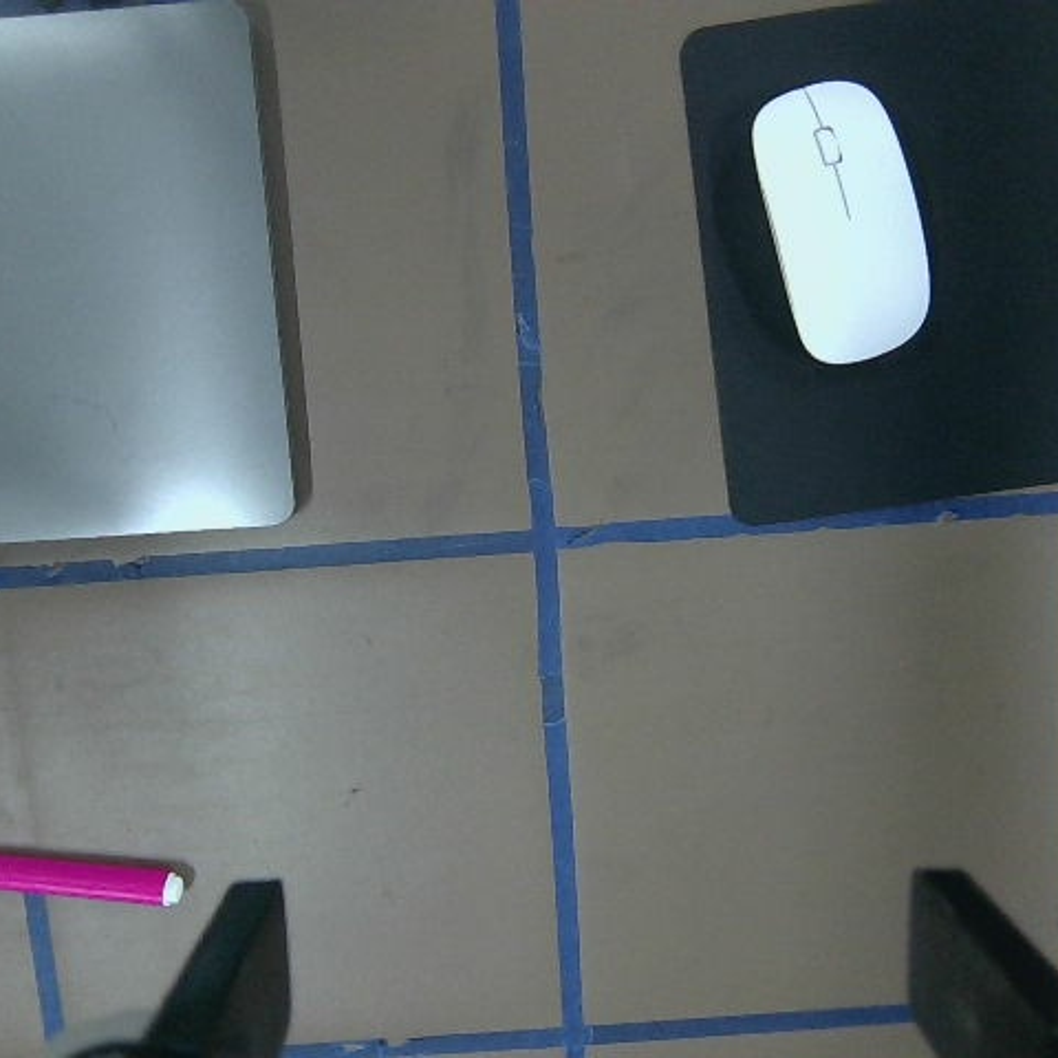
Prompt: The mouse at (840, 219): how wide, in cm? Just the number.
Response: 5.9

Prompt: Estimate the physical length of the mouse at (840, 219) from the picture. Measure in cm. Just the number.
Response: 11.3

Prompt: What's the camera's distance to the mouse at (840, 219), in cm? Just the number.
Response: 40.6

